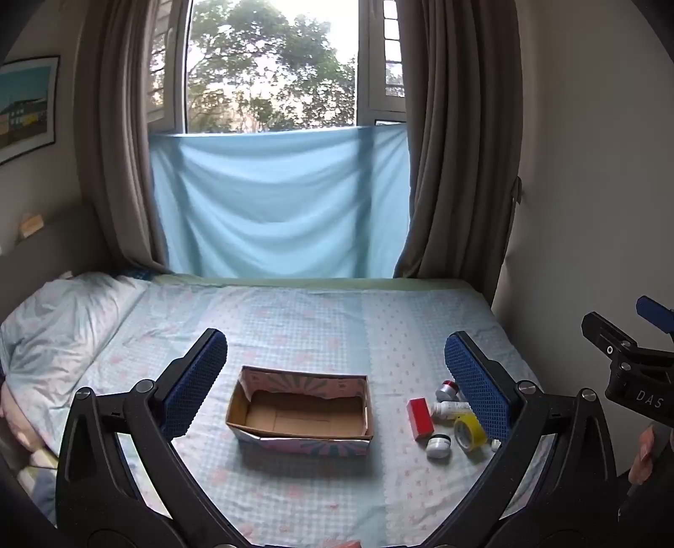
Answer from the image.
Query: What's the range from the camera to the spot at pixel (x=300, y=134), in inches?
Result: 40.7 inches.
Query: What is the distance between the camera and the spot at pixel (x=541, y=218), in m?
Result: 0.755 meters.
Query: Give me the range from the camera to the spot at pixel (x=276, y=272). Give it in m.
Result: 1.331 meters.
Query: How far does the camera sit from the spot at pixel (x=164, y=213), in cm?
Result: 118.8 centimeters.
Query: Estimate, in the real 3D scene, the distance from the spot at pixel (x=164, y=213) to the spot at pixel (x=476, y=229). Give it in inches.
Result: 61.9 inches.
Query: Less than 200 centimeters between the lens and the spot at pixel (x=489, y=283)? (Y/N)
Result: Y.
